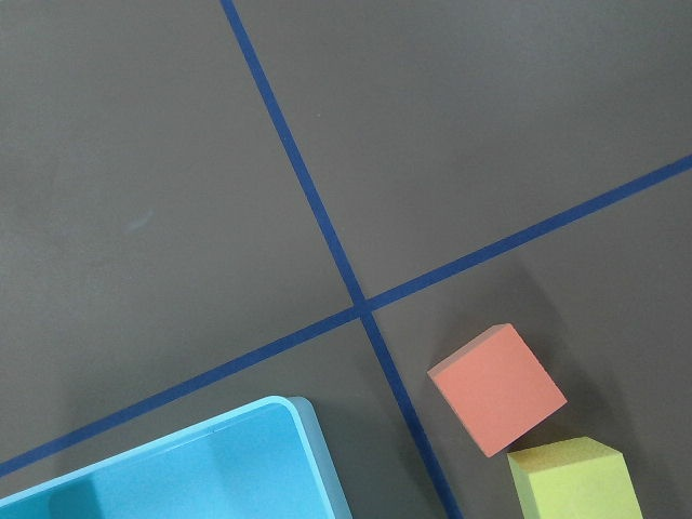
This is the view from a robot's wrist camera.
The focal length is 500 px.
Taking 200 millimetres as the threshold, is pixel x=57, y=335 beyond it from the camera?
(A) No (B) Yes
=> (B) Yes
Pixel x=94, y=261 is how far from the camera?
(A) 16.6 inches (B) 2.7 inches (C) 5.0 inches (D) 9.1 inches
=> (A) 16.6 inches
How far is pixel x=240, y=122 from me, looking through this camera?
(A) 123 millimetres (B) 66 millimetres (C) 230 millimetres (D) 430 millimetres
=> (D) 430 millimetres
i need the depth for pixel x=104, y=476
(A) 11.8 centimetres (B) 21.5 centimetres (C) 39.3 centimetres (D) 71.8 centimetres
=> (C) 39.3 centimetres
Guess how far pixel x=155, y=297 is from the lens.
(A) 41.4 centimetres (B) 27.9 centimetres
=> (A) 41.4 centimetres
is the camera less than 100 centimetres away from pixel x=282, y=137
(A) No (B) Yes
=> (B) Yes
